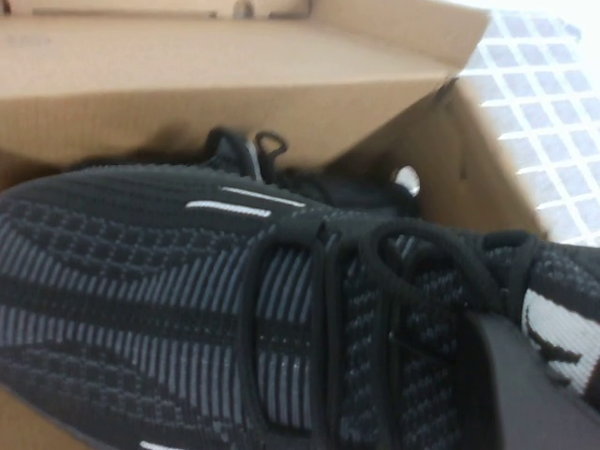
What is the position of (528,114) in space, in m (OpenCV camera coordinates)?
(0.233, -0.118, 0.572)

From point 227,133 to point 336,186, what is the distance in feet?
0.32

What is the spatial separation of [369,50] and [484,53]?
0.25m

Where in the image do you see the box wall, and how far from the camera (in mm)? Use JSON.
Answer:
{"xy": [187, 85], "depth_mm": 295}

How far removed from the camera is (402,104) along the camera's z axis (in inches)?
14.83

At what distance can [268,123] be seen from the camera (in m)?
0.34

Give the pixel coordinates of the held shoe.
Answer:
(187, 282)

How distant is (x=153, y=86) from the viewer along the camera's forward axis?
28.7cm

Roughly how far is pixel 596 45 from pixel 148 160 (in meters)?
0.59

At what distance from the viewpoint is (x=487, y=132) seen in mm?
359

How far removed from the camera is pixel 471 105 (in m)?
0.36

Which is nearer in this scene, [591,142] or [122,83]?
[122,83]

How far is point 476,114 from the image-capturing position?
0.36 meters

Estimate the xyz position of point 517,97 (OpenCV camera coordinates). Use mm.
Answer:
(224, -137, 577)

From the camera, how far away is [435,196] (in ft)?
1.30

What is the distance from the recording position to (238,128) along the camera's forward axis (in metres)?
0.34

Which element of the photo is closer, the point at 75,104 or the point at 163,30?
the point at 75,104

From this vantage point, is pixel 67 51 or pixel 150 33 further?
pixel 150 33

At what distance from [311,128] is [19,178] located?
0.17 meters
